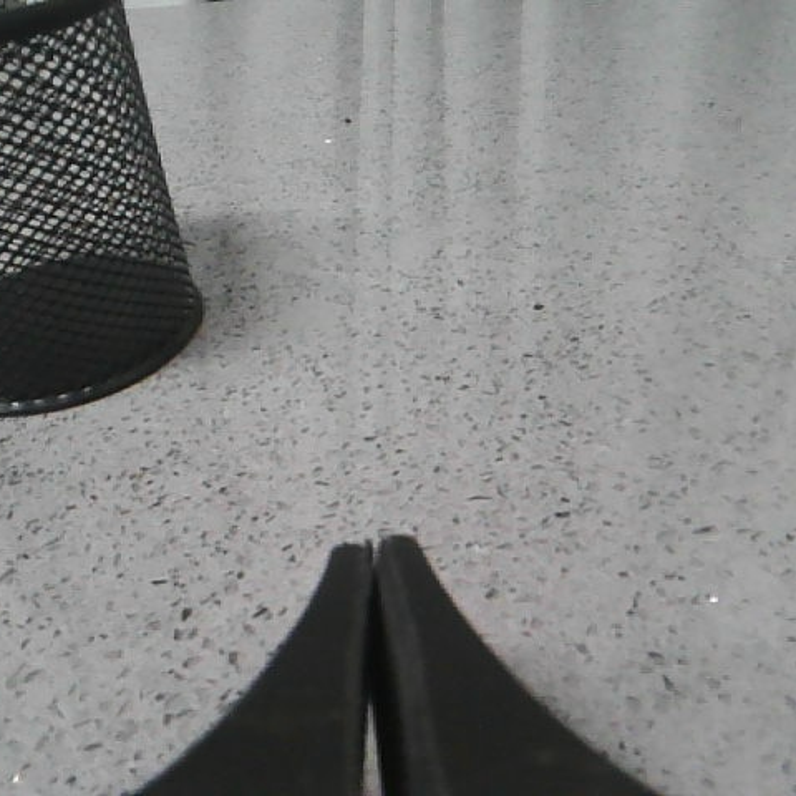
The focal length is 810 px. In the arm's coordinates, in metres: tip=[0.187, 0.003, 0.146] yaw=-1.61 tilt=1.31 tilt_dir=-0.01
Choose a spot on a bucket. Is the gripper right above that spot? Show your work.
Bucket: pixel (10, 201)
Where the gripper would land: (409, 737)
Error right in the picture ~ -0.082 m
Error up in the picture ~ 0.103 m
Picture right, in the arm's axes = (cos(yaw), sin(yaw)) = (cos(-1.61), sin(-1.61)) = (-0.039, -0.999)
Picture up, in the arm's axes = (-sin(yaw), cos(yaw)) = (0.999, -0.039)
Move = error right * picture right + error up * picture up = -0.082 * (-0.039, -0.999) + 0.103 * (0.999, -0.039) = (0.106, 0.078) m
Goal = tip + move = (0.187, 0.003) + (0.106, 0.078) = (0.293, 0.081) m
Distance to move = sqrt(0.106**2 + 0.078**2) = 0.132 m
Lined up (within 0.02 m)? 0.132 >= 0.02, so no
